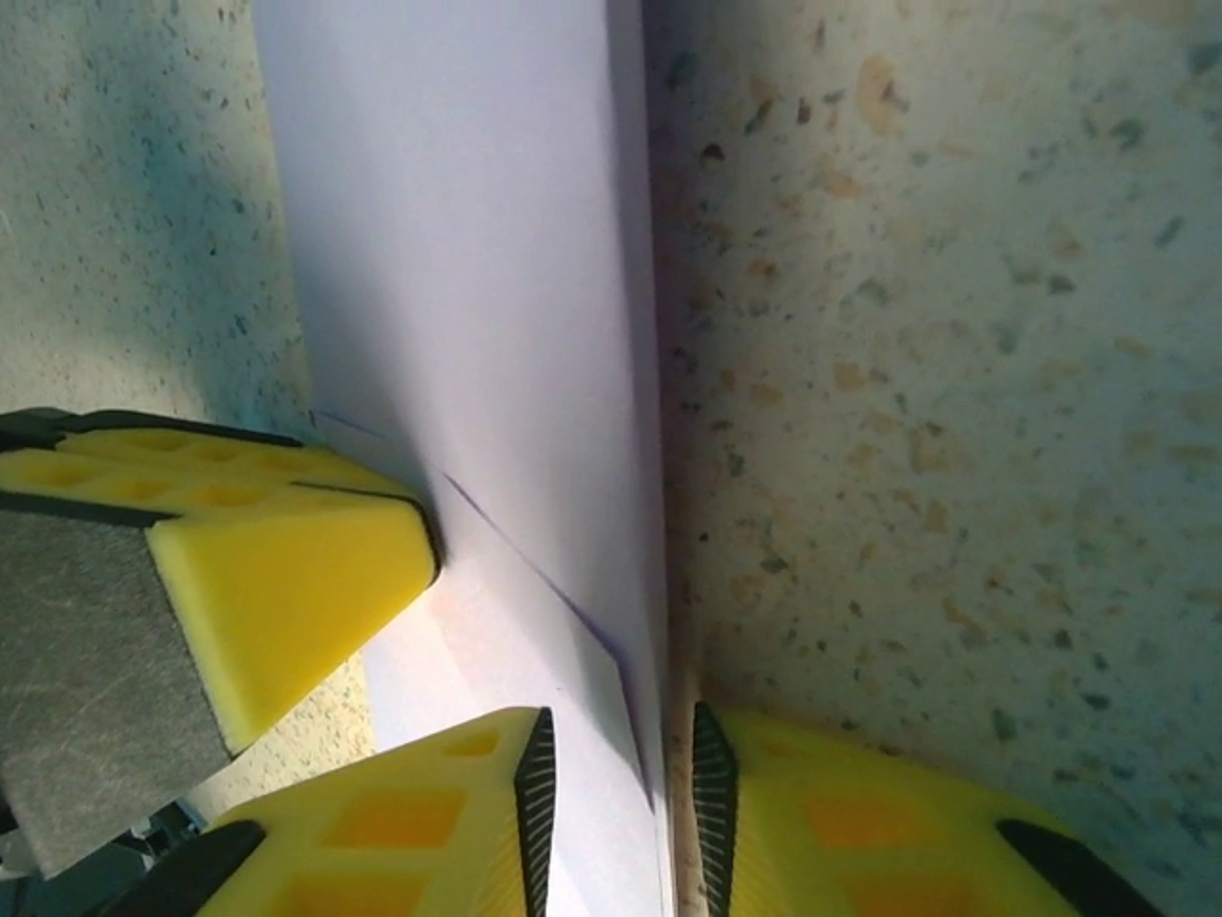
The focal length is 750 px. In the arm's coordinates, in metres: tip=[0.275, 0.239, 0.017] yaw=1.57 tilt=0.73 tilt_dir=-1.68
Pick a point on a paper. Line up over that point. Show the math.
Paper: pixel (480, 287)
Going straight down, the gripper lands at: (655, 719)
Error right in the image ~ -0.029 m
Error up in the image ~ 0.053 m
Image right, in the arm's axes = (cos(yaw), sin(yaw)) = (cos(1.57), sin(1.57)) = (0.001, 1.000)
Image up, in the arm's axes = (-sin(yaw), cos(yaw)) = (-1.000, 0.001)
Move = error right * image right + error up * image up = -0.029 * (0.001, 1.000) + 0.053 * (-1.000, 0.001) = (-0.053, -0.029) m
Target = tip + move = (0.275, 0.239) + (-0.053, -0.029) = (0.222, 0.210) m
Distance to move = sqrt((-0.053)**2 + (-0.029)**2) = 0.060 m
Lined up before the move (within 0.02 m)? 0.060 >= 0.02, so no
